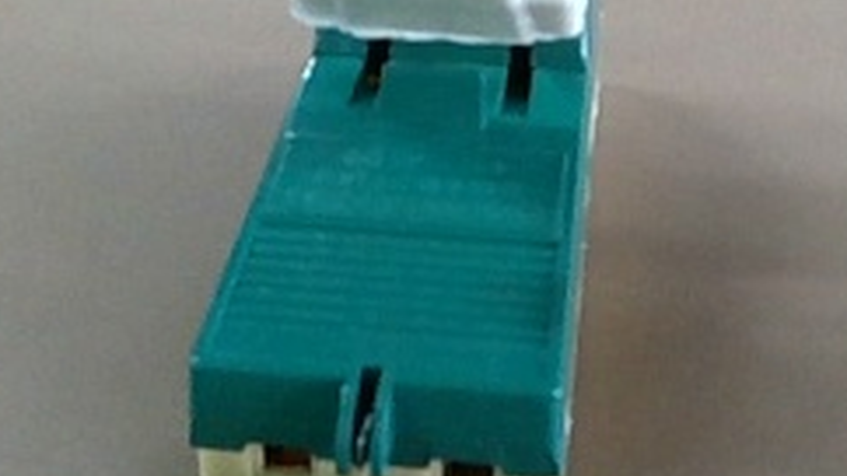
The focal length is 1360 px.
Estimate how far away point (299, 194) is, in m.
0.181
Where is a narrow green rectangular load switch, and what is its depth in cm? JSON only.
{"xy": [386, 355], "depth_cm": 15.6}
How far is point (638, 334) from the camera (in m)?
0.202
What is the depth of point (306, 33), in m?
0.284
